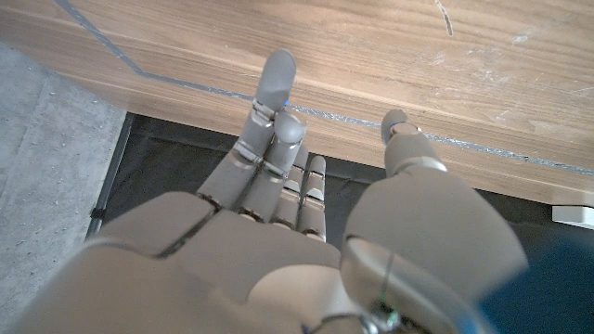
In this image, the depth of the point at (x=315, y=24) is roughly 18.4 centimetres.
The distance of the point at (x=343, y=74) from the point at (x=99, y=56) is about 36.3 centimetres.
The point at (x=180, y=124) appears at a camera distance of 58.7 centimetres.
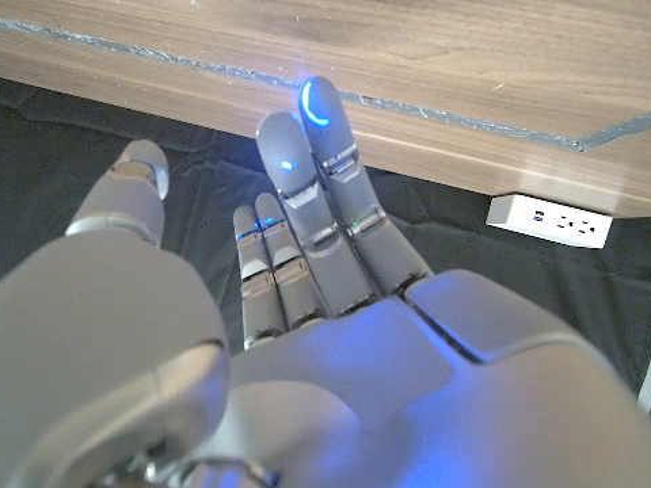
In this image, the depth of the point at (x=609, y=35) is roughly 15.6 centimetres.
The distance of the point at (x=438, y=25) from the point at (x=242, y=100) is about 25.8 centimetres.
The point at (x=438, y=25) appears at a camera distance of 17.2 centimetres.
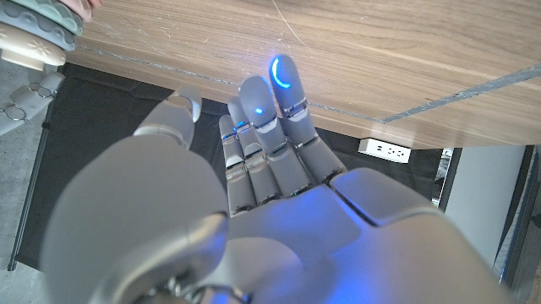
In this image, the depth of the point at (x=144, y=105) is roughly 75.5 centimetres.
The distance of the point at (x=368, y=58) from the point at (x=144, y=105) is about 81.0 centimetres.
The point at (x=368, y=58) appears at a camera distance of 22.4 centimetres.
